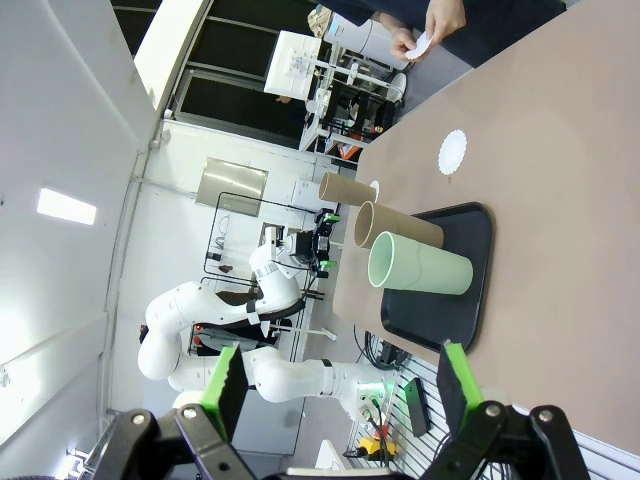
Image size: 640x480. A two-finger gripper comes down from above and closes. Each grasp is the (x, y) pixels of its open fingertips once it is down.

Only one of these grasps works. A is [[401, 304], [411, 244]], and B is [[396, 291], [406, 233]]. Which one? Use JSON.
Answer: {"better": "B", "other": "finger_hits_object"}

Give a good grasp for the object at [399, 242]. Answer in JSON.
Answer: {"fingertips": [[394, 291], [403, 233]]}

